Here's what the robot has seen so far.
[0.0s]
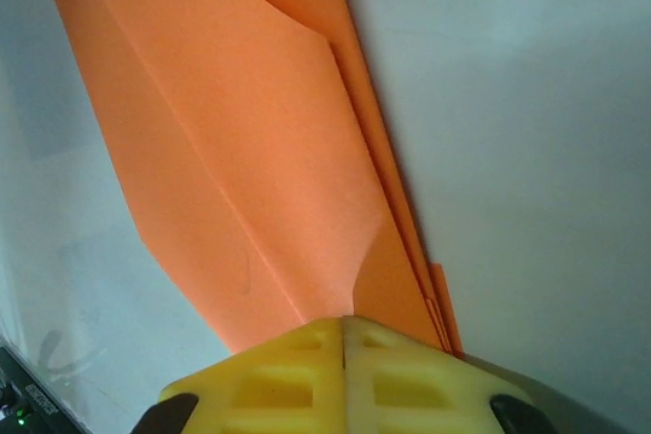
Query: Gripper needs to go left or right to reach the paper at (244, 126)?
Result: left
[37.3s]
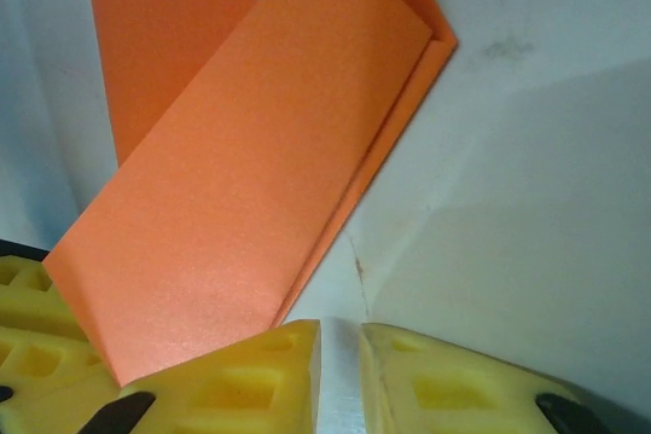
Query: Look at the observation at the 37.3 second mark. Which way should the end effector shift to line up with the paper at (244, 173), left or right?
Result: left
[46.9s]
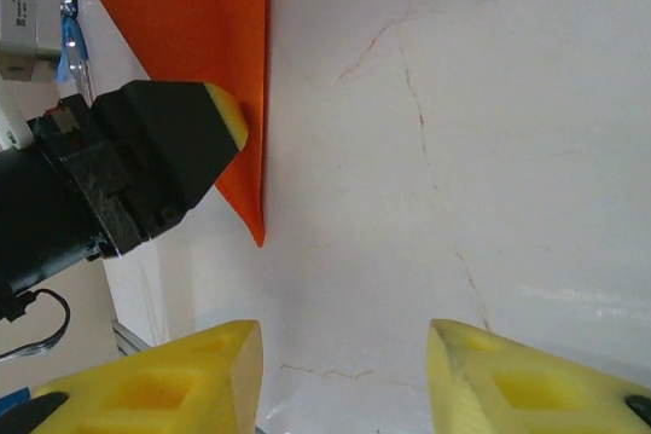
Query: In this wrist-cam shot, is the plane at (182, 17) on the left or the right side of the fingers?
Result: left
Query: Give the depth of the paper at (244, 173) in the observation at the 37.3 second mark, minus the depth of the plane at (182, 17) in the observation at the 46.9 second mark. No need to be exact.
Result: -6 inches
